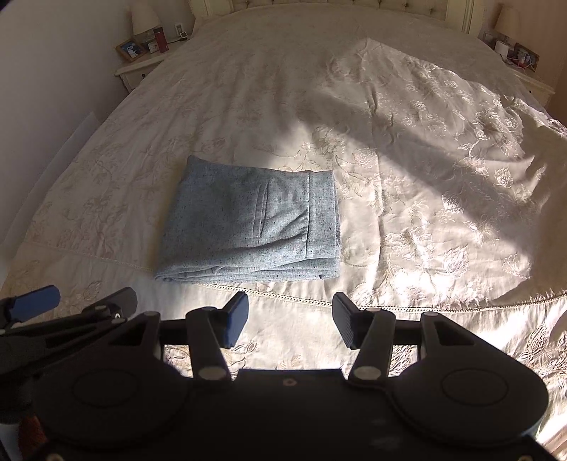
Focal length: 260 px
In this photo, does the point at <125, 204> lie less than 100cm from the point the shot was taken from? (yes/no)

Yes.

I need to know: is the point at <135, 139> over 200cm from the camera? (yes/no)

No.

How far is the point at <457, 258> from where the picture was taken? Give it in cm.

36.1cm.

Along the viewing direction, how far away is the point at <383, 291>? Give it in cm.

35.1cm.

